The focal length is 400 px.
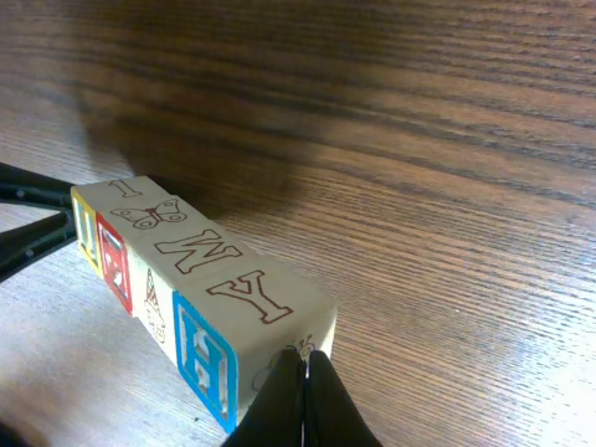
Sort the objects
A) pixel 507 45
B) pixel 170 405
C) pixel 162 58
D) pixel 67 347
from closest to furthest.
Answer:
pixel 507 45
pixel 162 58
pixel 170 405
pixel 67 347

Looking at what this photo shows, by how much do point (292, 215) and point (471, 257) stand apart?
0.065 m

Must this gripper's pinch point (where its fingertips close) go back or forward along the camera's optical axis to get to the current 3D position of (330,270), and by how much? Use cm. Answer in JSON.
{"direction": "forward", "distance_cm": 6.1}

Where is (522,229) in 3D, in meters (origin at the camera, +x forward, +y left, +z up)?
(0.121, -0.068, -0.002)

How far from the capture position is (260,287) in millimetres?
104

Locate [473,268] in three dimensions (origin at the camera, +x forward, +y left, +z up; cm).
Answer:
(13.1, -5.8, -1.5)

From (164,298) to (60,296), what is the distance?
18.2 centimetres

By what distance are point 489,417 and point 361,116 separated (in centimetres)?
12.0

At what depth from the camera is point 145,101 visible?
0.167 m

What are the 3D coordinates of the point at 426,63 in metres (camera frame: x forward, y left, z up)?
(0.117, -0.037, 0.047)

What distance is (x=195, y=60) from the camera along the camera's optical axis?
0.492 feet

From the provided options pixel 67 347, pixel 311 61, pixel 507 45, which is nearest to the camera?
pixel 507 45

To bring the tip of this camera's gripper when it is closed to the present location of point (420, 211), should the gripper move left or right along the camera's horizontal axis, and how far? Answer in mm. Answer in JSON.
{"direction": "right", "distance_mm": 40}

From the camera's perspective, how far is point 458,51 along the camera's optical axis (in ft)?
0.367

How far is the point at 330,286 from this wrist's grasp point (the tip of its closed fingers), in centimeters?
6.6

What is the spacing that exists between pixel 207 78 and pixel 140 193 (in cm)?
5.1

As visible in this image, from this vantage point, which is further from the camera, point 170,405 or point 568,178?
point 170,405

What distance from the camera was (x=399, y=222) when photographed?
0.137 metres

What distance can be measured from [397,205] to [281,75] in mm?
59

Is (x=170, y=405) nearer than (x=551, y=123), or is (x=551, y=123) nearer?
(x=551, y=123)

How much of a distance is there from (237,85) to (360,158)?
2.06 inches

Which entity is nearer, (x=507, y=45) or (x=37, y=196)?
(x=507, y=45)

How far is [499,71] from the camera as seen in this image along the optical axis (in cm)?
10.9

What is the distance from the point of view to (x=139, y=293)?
0.124m

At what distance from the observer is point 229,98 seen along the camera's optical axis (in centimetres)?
14.9

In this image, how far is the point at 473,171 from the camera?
121 millimetres

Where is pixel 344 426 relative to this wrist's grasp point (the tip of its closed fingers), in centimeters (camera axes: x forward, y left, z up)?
(-3.5, -0.7, 0.4)
